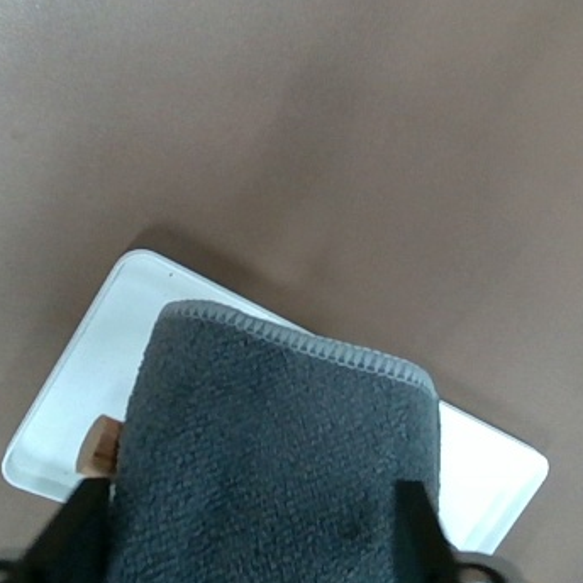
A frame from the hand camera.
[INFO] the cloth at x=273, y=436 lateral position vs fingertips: 0.5 cm to the right.
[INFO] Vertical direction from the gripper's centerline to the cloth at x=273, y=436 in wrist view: Up.
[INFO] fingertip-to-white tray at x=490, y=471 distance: 19.7 cm.
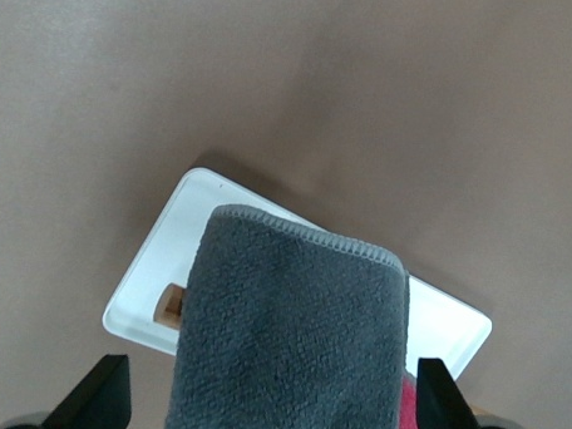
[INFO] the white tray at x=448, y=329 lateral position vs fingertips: 10.8 cm to the right.
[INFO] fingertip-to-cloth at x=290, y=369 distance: 0.9 cm.
